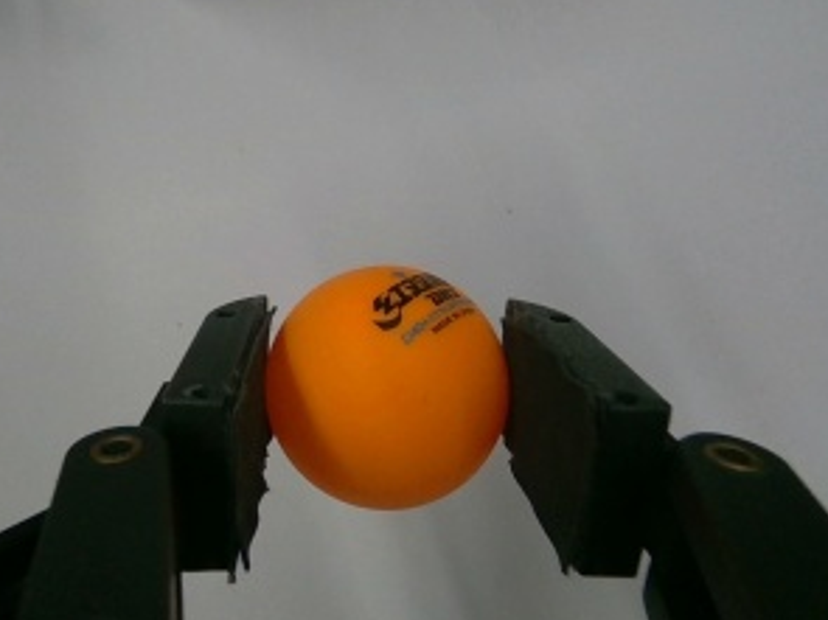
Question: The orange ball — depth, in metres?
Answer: approx. 0.073m

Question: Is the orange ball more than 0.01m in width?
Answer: yes

